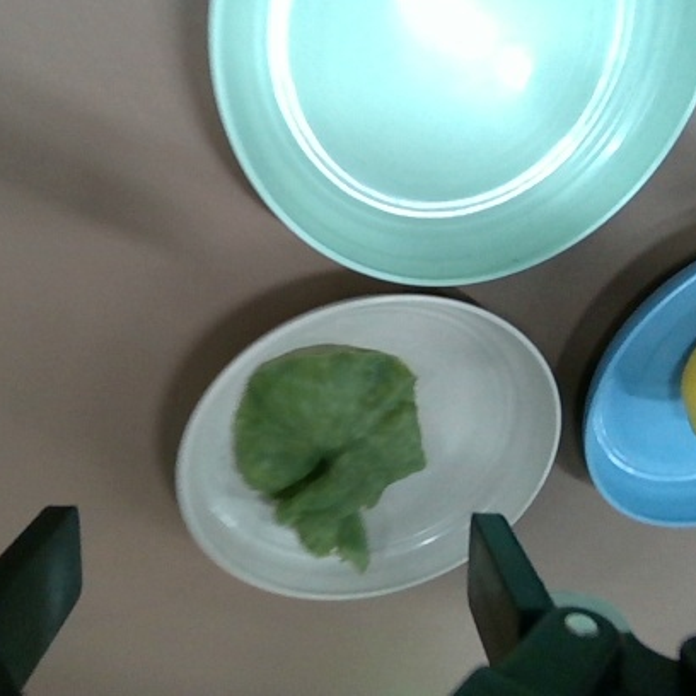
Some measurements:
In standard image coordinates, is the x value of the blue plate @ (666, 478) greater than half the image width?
yes
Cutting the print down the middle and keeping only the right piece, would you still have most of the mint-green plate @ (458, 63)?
yes
